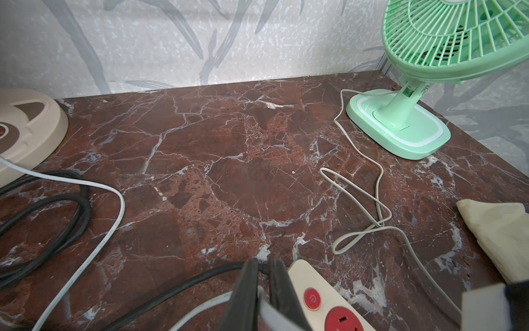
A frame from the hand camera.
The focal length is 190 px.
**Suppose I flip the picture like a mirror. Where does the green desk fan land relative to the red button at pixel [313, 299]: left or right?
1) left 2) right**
1)

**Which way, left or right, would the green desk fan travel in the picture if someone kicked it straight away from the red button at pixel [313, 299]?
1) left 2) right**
2)

